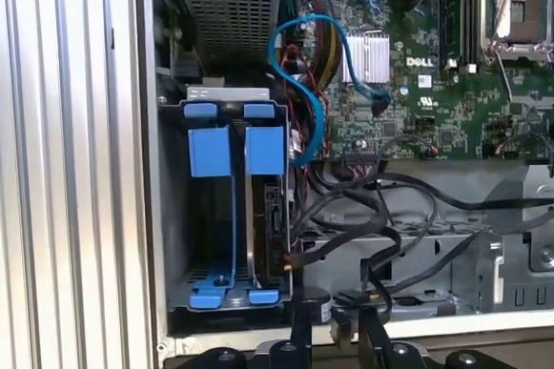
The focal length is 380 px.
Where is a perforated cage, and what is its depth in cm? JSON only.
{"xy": [235, 16], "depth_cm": 22.7}
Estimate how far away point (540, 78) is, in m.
0.38
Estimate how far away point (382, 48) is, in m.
0.34
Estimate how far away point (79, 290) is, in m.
0.34
